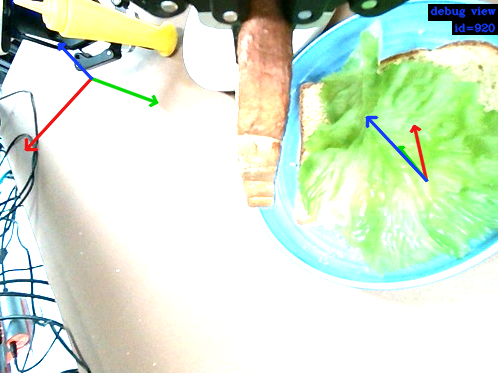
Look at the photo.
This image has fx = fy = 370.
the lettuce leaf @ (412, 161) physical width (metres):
0.143
